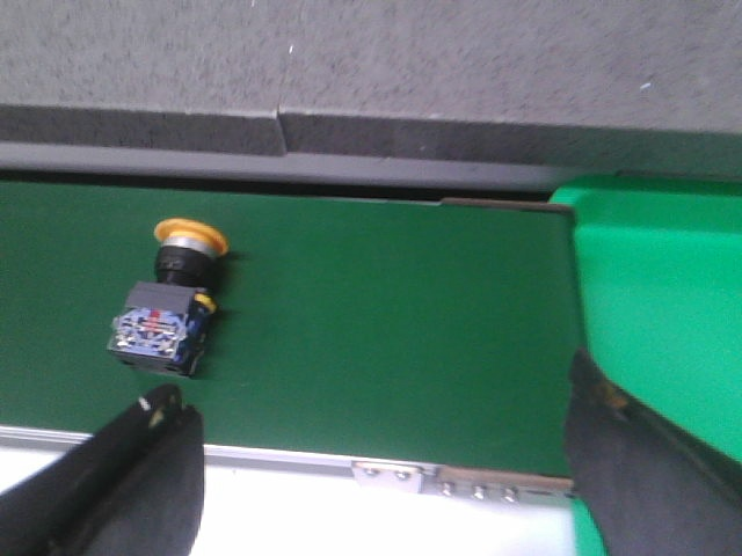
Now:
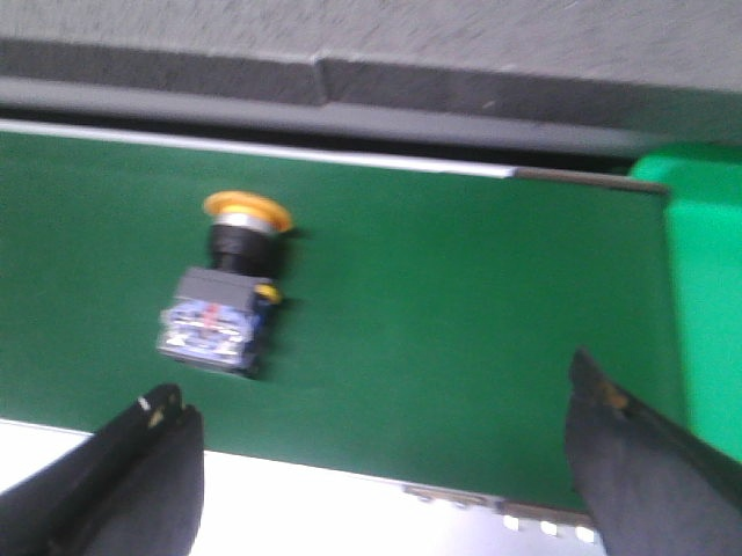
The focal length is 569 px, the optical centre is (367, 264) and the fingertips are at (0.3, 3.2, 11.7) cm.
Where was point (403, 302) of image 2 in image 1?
[333, 309]
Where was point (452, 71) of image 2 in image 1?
[390, 120]
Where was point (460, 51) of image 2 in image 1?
[396, 104]
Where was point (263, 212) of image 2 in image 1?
[204, 236]
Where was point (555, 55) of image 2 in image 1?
[473, 104]
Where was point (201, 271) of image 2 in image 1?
[147, 284]
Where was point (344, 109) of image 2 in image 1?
[303, 157]
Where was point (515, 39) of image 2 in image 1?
[439, 94]
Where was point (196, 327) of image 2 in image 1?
[140, 330]
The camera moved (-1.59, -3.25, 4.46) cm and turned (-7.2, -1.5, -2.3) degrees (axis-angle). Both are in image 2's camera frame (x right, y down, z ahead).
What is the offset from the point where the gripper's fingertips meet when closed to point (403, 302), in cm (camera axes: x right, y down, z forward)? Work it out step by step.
Same point in image 1: (333, 309)
Lens distortion: small
With the camera's turn undone = (333, 309) rotated by (7.2, 1.5, 2.3) degrees = (348, 236)
Parallax in y = 236 - 302 = -66 px
Pixels from centre = 236 - 264 = -28 px
Depth = (focal length * move down - pixels from centre * move ahead) / parallax = (569 * (-3.25) - (-28) * 4.46) / (-66) = (-1849.25 - (-124.88)) / (-66) = -1724.37 / (-66) = 26.1 cm
Right of the camera = (x - centre x) * depth / focal length = (403 - 367) * 26.1 / 569 = 1.7 cm
Down from the camera = (y - centre y) * depth / focal length = (302 - 264) * 26.1 / 569 = 1.7 cm
Offset = (right, down, depth) - fingertips = (1.7, 1.7, 26.1) - (0.3, 3.2, 11.7) = (1.4, -1.5, 14.4) cm
Is that point where the fingertips would close? no
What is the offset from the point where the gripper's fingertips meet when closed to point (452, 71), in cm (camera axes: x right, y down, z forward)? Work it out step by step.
Same point in image 1: (390, 120)
Lens distortion: small
With the camera's turn undone = (390, 120) rotated by (7.2, 1.5, 2.3) degrees = (414, 42)
Parallax in x = 414 - 452 = -38 px
Pixels from centre = 414 - 367 = 47 px
Depth = (focal length * move right - pixels from centre * move ahead) / parallax = (569 * (-1.59) - 47 * 4.46) / (-38) = (-904.71 - 209.62) / (-38) = -1114.33 / (-38) = 29.3 cm
Right of the camera = (x - centre x) * depth / focal length = (452 - 367) * 29.3 / 569 = 4.4 cm
Down from the camera = (y - centre y) * depth / focal length = (71 - 264) * 29.3 / 569 = -9.9 cm
Offset = (right, down, depth) - fingertips = (4.4, -9.9, 29.3) - (0.3, 3.2, 11.7) = (4.1, -13.1, 17.6) cm
Is that point where the fingertips would close? no
